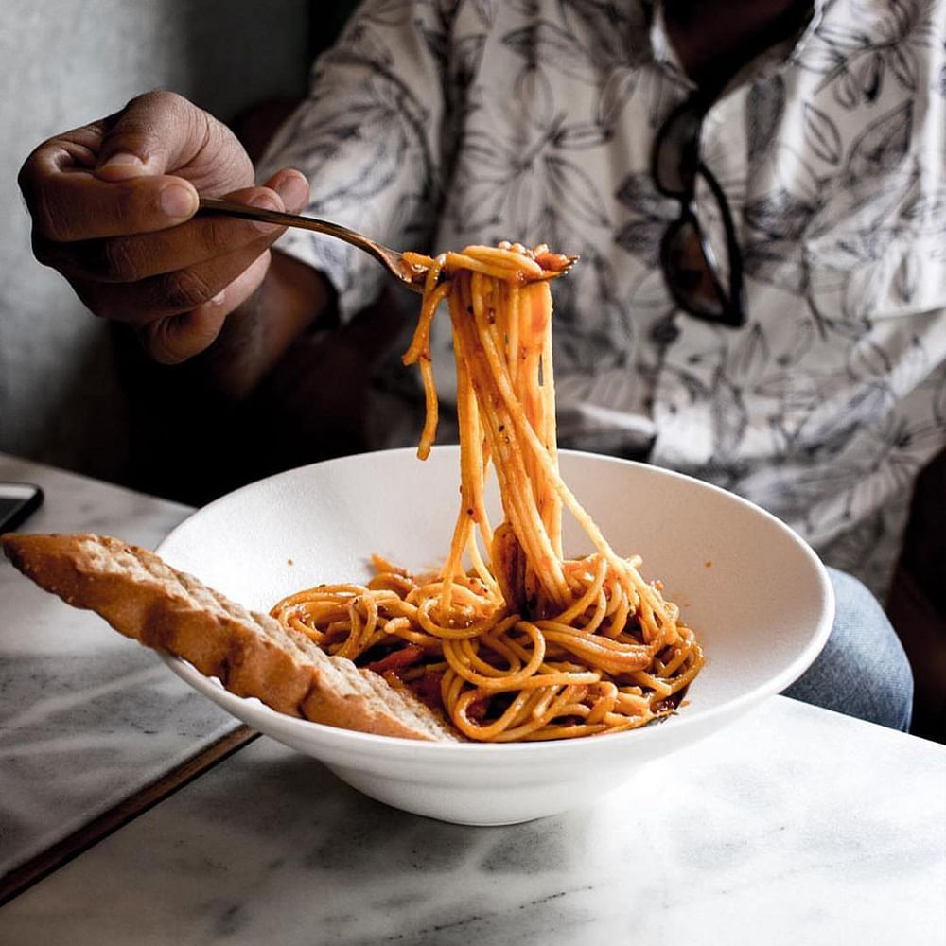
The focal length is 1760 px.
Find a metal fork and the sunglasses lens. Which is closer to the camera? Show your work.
Metal fork: pixel (341, 234), depth ≈ 65.3 cm
Sunglasses lens: pixel (694, 273), depth ≈ 100.7 cm
Depths: 65.3 < 100.7
Answer: metal fork
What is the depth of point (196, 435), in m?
1.382
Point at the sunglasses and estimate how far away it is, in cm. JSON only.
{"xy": [687, 230], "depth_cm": 99.3}
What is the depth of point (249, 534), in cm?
70.2
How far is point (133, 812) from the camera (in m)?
0.618
